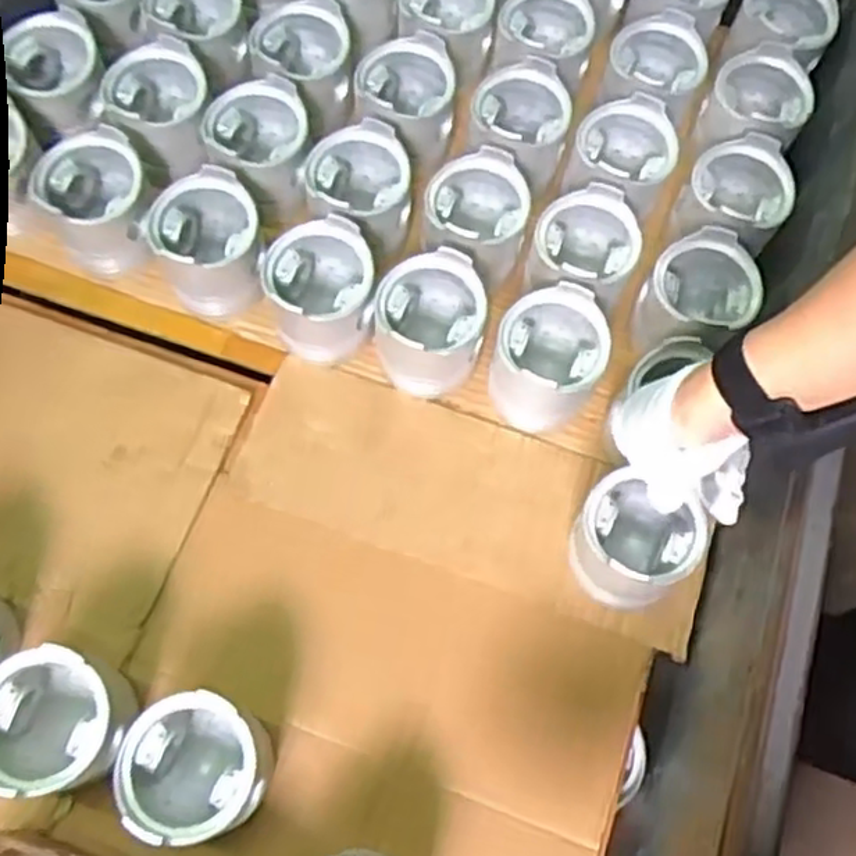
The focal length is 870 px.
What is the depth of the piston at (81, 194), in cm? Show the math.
Endpoints: (100, 129), (100, 275)
Real size ≈ 12.2 cm
Apparent size = 275 − 129 = 146 px
Distance = focal length × real size ÷ apparent size = 870 × 12.2 ÷ 146 = 72.7 cm
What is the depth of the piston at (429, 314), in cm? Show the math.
Endpoints: (431, 251), (431, 399)
Real size ≈ 11.7 cm
Apparent size = 399 − 251 = 148 px
Distance = focal length × real size ÷ apparent size = 870 × 11.7 ÷ 148 = 68.8 cm
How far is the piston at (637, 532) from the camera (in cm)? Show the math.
Endpoints: (633, 467), (633, 609)
Real size ≈ 10.1 cm
Apparent size = 609 − 467 = 142 px
Distance = focal length × real size ÷ apparent size = 870 × 10.1 ÷ 142 = 61.9 cm
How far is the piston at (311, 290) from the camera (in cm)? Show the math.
Endpoints: (328, 216), (328, 364)
Real size ≈ 11.9 cm
Apparent size = 364 − 216 = 148 px
Distance = focal length × real size ÷ apparent size = 870 × 11.9 ÷ 148 = 70.0 cm
